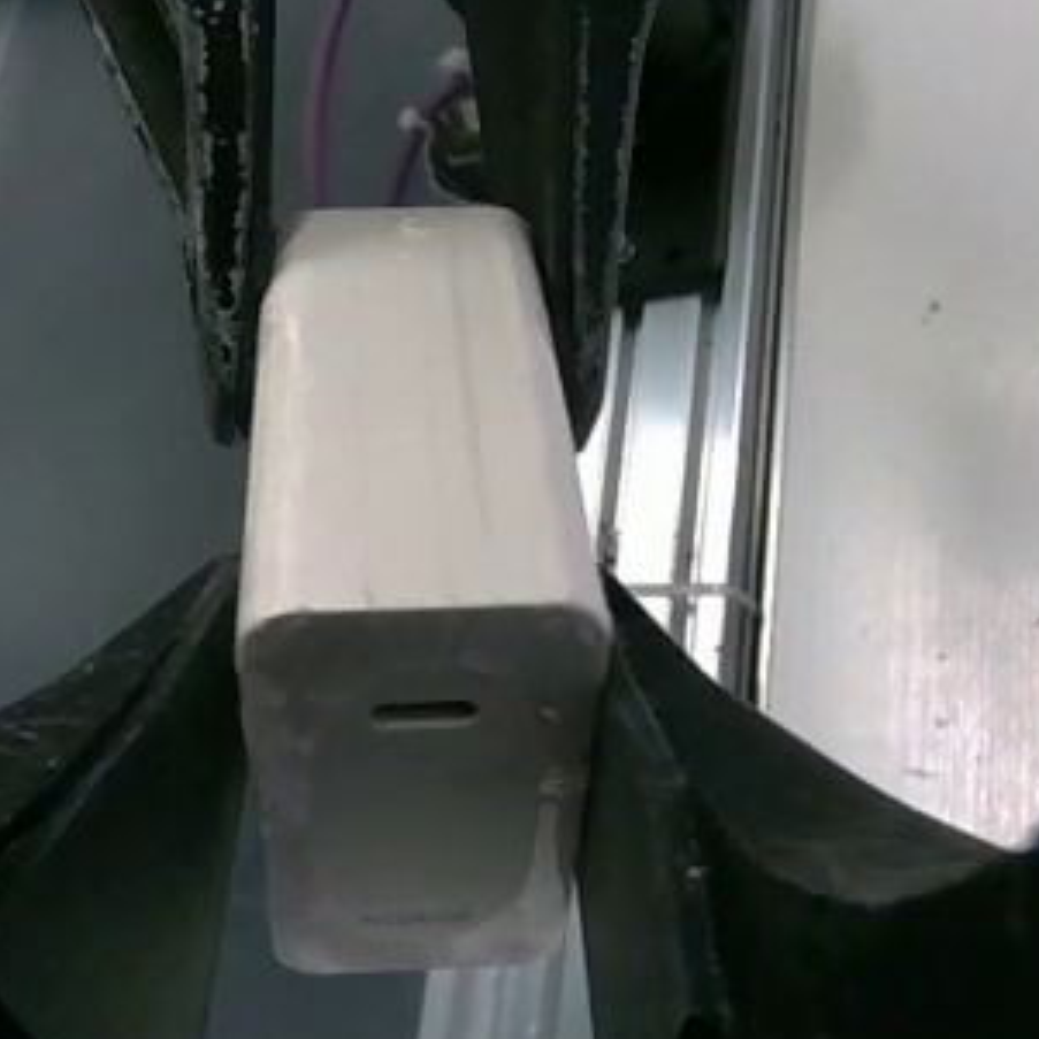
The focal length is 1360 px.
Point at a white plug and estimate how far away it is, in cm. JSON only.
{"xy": [419, 588], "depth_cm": 11.2}
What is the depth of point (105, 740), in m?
0.09
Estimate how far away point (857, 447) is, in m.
0.41
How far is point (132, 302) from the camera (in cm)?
65.4
